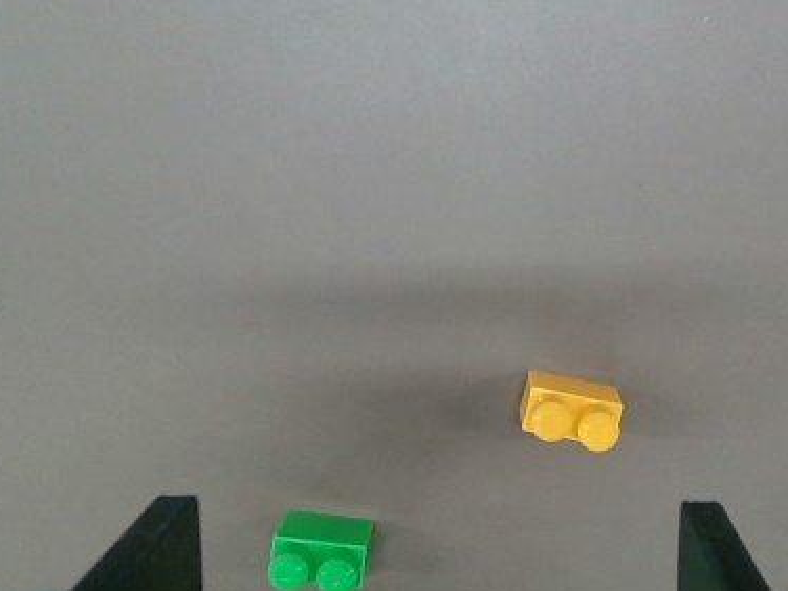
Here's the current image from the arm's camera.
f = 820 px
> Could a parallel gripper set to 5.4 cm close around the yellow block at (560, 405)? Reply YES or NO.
YES
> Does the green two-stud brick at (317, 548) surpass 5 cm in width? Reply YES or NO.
YES
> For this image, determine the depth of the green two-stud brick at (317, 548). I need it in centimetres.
53.4
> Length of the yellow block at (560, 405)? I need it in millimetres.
63
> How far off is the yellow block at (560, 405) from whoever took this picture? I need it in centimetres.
52.4
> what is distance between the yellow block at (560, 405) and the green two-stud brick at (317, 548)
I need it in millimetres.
187
